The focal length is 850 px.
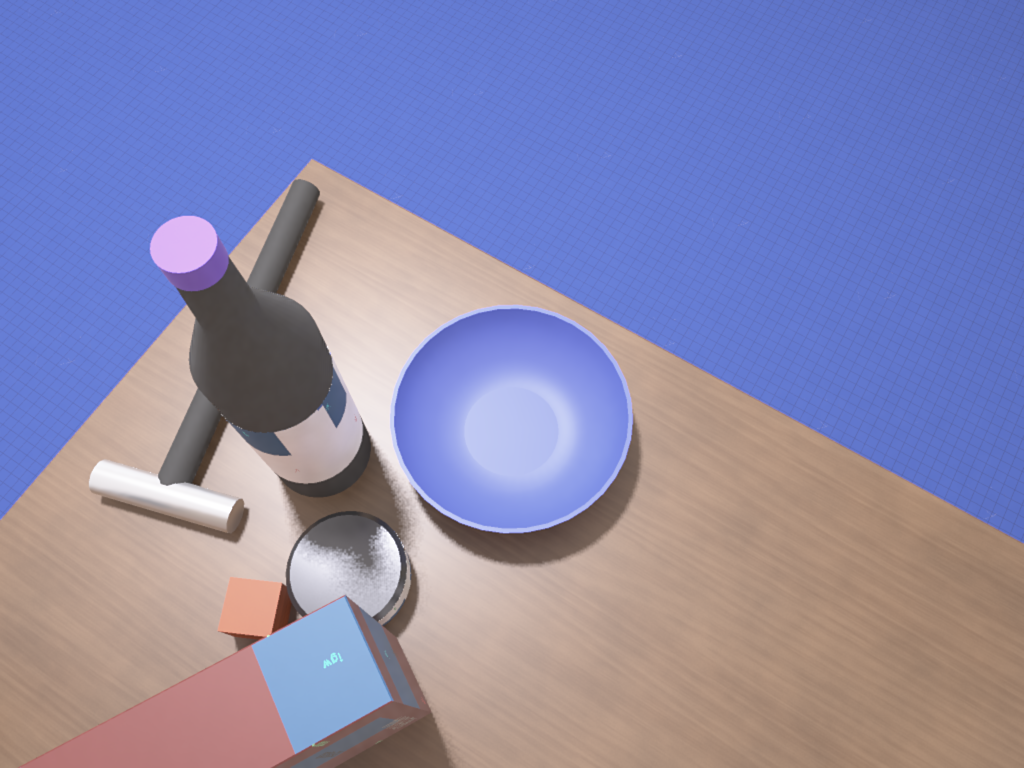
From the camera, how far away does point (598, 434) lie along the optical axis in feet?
2.136

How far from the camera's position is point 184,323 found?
707 millimetres

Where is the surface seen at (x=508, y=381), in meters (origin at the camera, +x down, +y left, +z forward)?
(-0.002, 0.003, 0.681)

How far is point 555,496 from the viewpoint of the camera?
2.082 feet

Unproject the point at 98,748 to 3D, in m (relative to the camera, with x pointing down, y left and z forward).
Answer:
(0.169, 0.192, 0.396)

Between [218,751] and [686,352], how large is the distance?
1.410 m

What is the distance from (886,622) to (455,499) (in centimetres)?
32.3

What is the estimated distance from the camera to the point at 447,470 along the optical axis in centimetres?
64.7

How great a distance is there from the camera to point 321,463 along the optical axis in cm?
58.3

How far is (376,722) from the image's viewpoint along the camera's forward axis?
452mm

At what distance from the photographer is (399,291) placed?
71.8 cm

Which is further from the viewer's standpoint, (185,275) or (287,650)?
(287,650)

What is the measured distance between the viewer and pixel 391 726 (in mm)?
523

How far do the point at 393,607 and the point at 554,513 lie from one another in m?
0.131

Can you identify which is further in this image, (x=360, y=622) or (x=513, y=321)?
(x=513, y=321)

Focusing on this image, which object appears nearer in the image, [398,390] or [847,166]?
[398,390]

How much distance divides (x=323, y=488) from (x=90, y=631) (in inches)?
7.59
